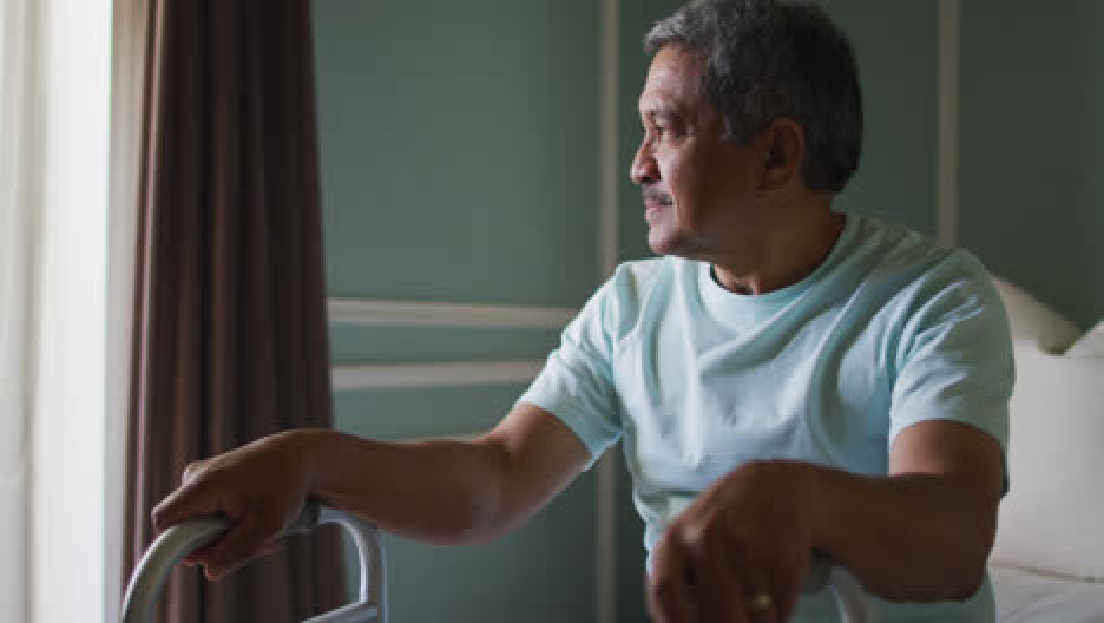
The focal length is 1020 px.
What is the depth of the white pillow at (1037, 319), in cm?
204.5
